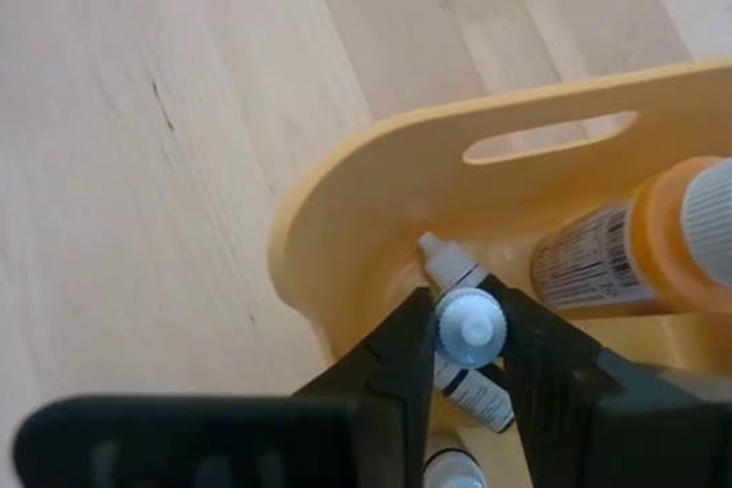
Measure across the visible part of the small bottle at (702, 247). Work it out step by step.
True size ≈ 3.3 cm
Edge pixels: (684, 162), (717, 312)
Size in pixels = sqrt((717 - 684)^2 + (312 - 162)^2) = 154 px
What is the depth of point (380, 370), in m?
0.066
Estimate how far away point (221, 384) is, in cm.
15.2
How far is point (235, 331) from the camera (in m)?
0.155
